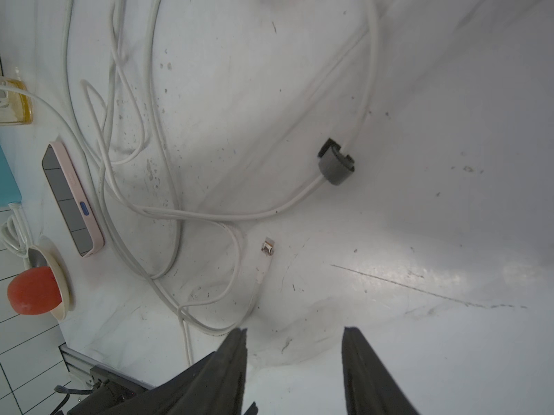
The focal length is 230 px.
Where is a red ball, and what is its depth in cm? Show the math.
Pixel: (32, 291)
Opposite edges: (25, 271), (41, 313)
Size in the image = √((41 - 25)² + (313 - 271)²) = 45 px
Actual size ≈ 7.8 cm
Distance = focal length · actual size / size in the image = 230 · 7.8 / 45 = 39.9 cm
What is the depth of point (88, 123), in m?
0.279
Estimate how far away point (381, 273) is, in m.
0.143
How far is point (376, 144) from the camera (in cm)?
12.8
